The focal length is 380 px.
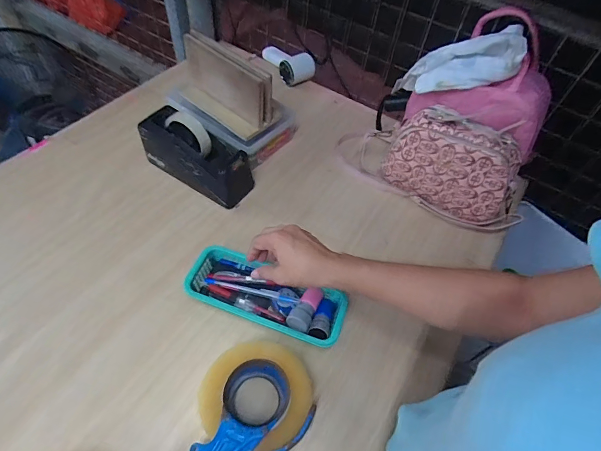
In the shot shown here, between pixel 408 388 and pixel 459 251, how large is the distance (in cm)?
29.4

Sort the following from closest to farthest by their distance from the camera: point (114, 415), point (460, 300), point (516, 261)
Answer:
point (460, 300), point (114, 415), point (516, 261)

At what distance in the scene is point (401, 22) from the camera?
77.9cm

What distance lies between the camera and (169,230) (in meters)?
0.64

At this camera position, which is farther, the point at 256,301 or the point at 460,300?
the point at 256,301

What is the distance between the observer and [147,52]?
1254 millimetres

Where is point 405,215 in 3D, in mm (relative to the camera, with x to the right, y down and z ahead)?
(202, -20, 727)

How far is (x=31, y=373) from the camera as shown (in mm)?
496

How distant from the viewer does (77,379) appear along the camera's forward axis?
501mm

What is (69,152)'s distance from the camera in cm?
75.7

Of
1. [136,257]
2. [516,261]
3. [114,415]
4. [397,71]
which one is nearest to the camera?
[114,415]

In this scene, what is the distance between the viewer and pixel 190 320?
0.56 metres

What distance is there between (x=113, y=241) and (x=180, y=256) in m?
0.12

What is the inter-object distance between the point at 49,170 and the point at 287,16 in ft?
2.12

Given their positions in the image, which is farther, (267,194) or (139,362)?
(267,194)

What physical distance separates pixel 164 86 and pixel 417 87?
0.55 meters

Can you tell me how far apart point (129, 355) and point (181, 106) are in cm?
47.5

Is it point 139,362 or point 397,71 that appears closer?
point 139,362

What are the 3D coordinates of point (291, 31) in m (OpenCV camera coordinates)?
(-0.023, -0.493, 0.956)

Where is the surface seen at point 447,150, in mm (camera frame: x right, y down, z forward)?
(244, -125, 625)

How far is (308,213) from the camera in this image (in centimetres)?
71.2

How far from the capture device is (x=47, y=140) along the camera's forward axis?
0.74 metres

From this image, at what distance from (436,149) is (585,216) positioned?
467 mm
